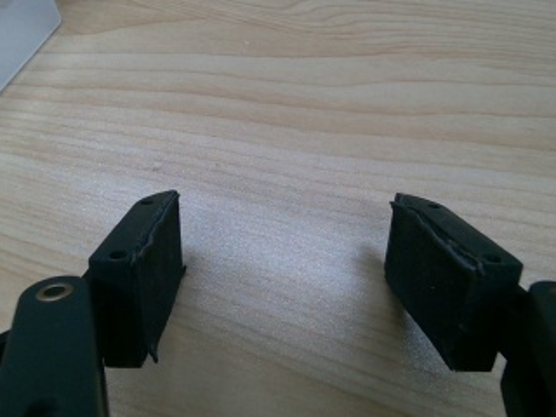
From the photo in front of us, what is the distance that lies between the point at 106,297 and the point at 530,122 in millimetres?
151

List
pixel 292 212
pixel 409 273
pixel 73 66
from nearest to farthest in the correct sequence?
pixel 409 273
pixel 292 212
pixel 73 66

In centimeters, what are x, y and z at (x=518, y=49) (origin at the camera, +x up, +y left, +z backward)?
(6.6, -9.9, -16.2)

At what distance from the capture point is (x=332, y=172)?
0.412 ft

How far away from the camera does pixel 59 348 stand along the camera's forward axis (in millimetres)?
50

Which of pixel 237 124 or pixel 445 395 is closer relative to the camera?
pixel 445 395

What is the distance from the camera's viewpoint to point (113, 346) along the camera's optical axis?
6.8 centimetres

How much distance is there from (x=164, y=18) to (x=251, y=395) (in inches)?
5.93

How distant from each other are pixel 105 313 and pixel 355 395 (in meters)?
0.063

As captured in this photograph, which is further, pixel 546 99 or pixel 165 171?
pixel 546 99

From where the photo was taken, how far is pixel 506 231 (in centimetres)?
11.9

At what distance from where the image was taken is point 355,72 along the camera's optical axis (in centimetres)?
15.0

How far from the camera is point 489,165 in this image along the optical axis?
0.431 ft

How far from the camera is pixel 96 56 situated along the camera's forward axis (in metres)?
0.146

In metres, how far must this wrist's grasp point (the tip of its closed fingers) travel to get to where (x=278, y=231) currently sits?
0.002

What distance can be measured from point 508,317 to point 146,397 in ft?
0.263

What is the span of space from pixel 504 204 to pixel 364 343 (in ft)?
0.216

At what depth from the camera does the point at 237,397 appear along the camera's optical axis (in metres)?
0.091

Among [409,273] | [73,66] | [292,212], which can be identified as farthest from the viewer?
[73,66]

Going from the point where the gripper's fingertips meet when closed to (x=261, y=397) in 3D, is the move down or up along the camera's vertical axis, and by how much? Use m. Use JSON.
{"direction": "down", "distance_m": 0.040}

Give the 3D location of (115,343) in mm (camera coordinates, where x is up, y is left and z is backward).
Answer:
(-25, 30, -67)

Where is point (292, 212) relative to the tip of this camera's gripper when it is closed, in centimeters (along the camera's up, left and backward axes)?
(0.5, -0.3, -0.5)

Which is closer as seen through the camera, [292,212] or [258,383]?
[258,383]

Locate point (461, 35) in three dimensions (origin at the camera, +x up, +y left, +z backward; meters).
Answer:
(0.073, -0.077, -0.164)

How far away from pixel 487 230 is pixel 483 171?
0.022 metres

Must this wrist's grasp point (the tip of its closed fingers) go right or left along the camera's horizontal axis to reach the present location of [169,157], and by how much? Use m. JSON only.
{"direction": "left", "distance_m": 0.038}

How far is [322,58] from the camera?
0.499 feet
